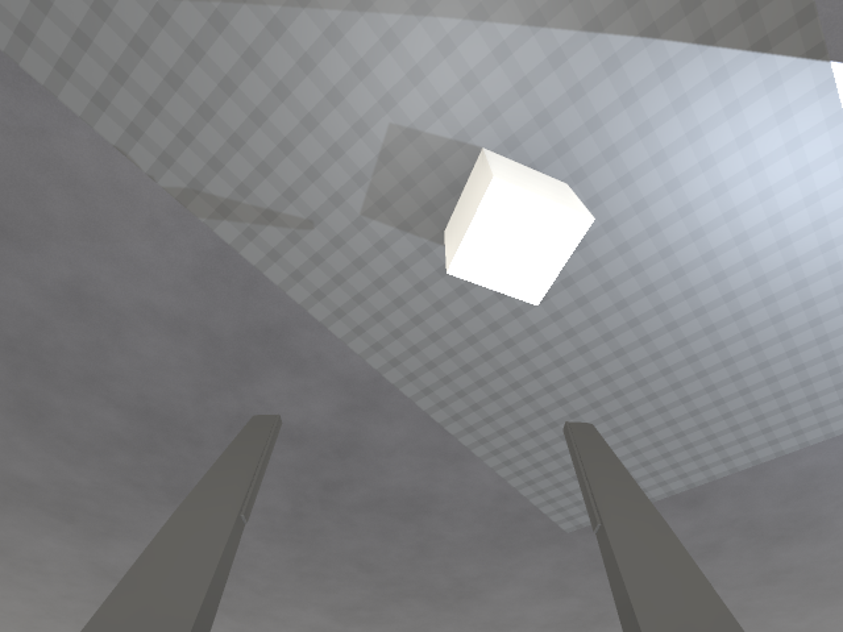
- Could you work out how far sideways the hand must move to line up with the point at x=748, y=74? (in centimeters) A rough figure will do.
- Approximately 12 cm right.
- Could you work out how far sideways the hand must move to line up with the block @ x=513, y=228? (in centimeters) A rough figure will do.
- Approximately 3 cm right.
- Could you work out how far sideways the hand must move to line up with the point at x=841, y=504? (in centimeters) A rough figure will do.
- Approximately 31 cm right.
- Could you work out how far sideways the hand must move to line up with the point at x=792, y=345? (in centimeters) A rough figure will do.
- Approximately 20 cm right.
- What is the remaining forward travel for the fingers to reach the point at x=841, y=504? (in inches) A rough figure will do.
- It's 4 in.
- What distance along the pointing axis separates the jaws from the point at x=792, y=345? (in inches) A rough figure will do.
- It's 4 in.
